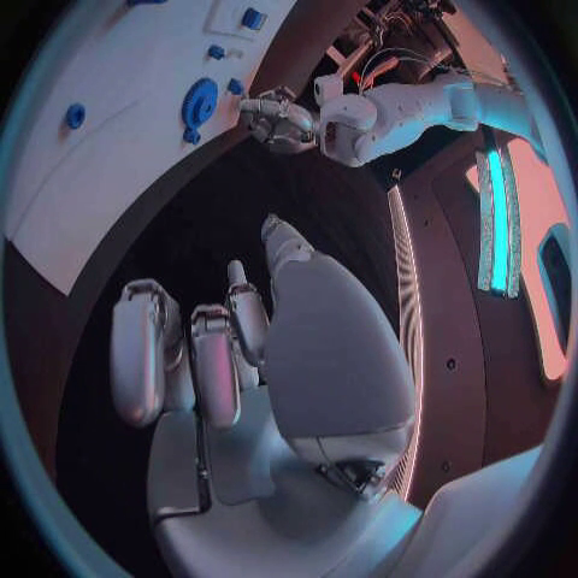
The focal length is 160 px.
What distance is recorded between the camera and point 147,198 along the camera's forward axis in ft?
0.589

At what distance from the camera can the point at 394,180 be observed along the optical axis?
2.027 m

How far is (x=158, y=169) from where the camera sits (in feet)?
0.525

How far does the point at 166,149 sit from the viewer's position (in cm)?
15.3
